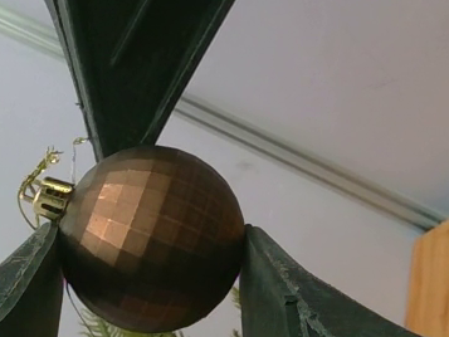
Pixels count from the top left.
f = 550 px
is the brown faceted ball thinner than 0.094 m across
Reply YES or NO. -> YES
How far off is the brown faceted ball from whoever took this picture (metres)? Tell me briefly. -> About 0.12 m from the camera.
